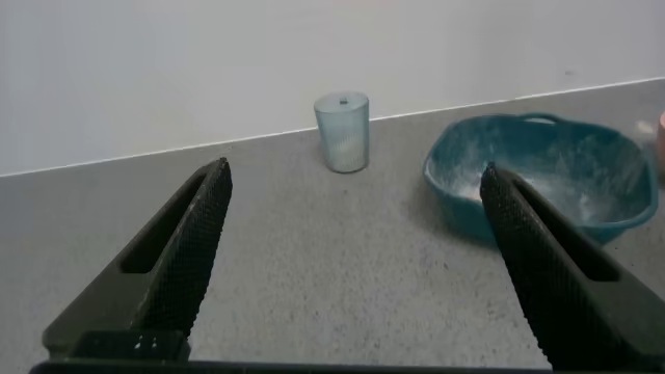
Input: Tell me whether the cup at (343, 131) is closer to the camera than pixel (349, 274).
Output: no
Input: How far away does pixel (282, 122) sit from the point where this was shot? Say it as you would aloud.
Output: sixty-nine centimetres
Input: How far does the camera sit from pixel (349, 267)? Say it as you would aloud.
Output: thirty-eight centimetres
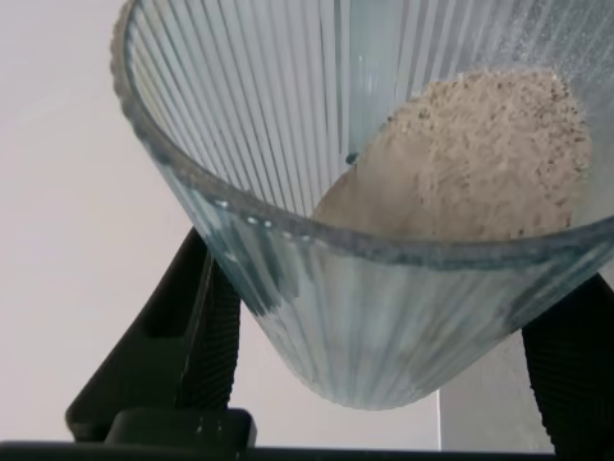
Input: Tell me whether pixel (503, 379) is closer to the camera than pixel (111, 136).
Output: no
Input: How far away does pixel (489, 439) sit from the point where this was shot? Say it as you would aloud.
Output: fifty-two centimetres
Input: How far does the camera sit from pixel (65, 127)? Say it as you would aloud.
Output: thirty-three centimetres
